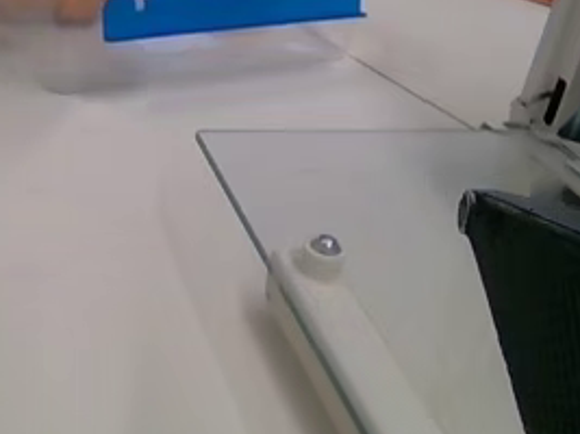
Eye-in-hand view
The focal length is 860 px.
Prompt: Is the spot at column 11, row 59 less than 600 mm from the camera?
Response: Yes.

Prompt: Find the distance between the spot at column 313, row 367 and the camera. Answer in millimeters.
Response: 236 mm.

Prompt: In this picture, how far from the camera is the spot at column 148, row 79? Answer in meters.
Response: 0.41 m.

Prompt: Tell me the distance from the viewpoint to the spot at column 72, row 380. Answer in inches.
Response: 9 in.

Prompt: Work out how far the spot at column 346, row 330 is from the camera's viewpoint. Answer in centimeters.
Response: 24 cm.

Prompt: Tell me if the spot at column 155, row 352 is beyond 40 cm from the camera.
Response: No.

